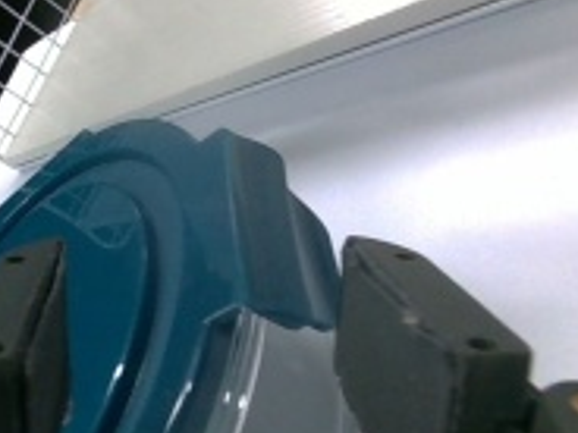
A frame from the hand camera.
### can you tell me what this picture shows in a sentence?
it's a close-up of a clear container with a teal lid on a shiny grey surface, with dark gripper fingers on either side of part of it.

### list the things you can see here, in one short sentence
there's a clear container with a teal lid, two dark gripper fingers, a shiny grey surface, a pale strip and some wire mesh.

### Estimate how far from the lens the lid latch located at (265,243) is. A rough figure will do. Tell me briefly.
Looks like 109 millimetres.

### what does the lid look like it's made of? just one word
plastic

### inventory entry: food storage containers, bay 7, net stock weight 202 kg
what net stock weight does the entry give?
the net stock weight is 202 kg.

